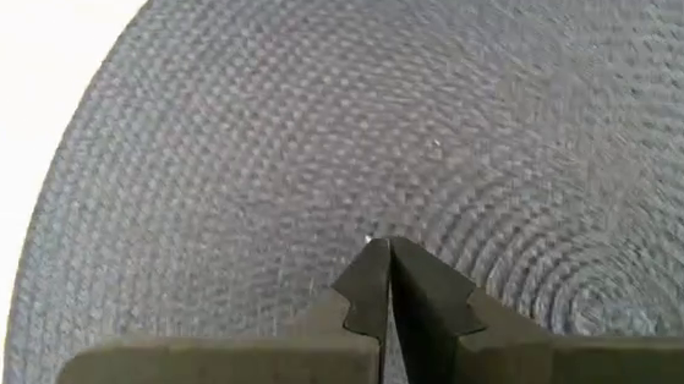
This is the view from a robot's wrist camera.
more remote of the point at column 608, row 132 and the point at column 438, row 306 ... The point at column 608, row 132.
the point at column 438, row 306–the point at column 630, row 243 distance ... 9 centimeters.
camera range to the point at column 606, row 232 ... 12 centimeters.
